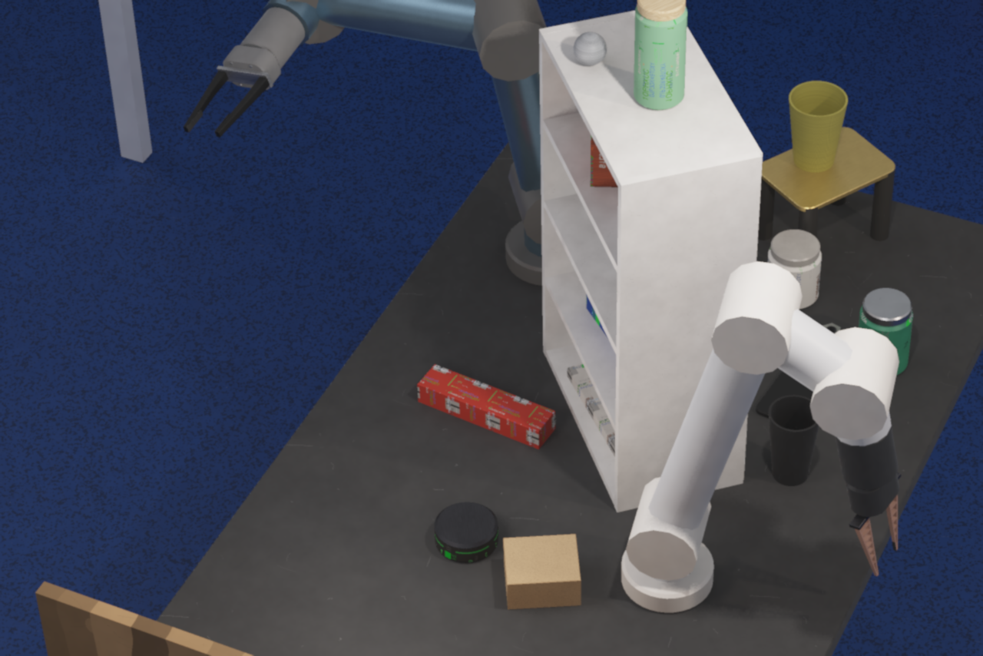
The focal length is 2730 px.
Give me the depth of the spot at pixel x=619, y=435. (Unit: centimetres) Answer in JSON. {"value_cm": 358}
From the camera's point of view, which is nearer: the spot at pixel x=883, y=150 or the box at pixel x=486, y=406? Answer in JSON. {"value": "box at pixel x=486, y=406"}
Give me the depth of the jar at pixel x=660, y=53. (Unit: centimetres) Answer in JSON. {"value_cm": 334}
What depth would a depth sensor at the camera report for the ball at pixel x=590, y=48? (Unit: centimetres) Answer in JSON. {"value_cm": 344}
